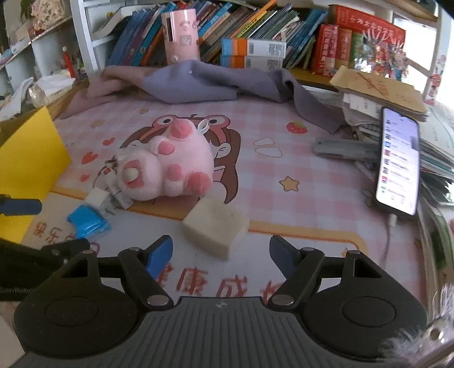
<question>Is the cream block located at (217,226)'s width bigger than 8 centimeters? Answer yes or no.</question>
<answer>no</answer>
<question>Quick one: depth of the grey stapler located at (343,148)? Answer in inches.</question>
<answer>10.7</answer>
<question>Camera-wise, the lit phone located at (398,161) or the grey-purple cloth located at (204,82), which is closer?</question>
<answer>lit phone</answer>
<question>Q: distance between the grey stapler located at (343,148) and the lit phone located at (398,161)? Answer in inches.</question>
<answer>3.5</answer>
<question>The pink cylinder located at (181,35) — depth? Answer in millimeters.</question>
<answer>380</answer>
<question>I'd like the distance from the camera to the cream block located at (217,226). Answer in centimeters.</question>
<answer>18.6</answer>
